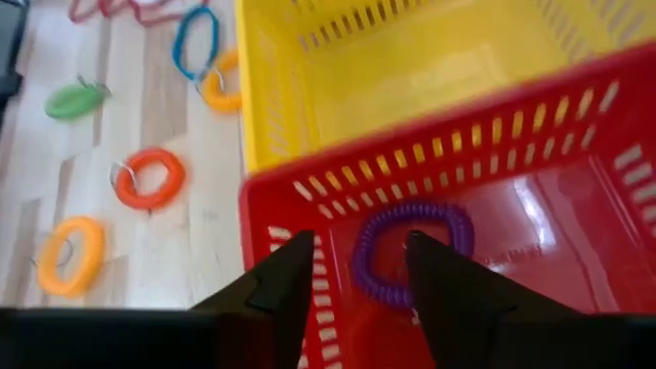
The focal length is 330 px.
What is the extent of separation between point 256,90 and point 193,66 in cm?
13.8

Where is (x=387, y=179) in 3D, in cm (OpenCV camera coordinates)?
(2.5, -0.3, 13.9)

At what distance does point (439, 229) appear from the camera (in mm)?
151

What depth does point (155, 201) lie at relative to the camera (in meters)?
0.22

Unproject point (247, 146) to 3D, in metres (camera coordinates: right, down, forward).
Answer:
(-0.033, -0.017, 0.138)

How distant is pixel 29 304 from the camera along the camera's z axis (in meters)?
0.24

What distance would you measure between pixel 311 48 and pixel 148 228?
0.16 meters

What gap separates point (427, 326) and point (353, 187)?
0.07 m

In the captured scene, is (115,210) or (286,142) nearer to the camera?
(286,142)

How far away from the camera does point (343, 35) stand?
20.1 centimetres

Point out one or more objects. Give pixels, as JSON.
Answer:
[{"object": "purple coil ring", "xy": [461, 231]}]

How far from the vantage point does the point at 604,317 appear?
38 millimetres

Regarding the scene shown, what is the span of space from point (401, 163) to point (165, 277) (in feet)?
0.53

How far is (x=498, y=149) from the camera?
0.421ft

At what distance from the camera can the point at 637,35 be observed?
11.2cm

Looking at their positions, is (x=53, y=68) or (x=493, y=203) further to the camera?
(x=53, y=68)

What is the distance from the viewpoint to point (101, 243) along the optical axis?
23.3cm

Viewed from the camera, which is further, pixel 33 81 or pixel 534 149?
pixel 33 81
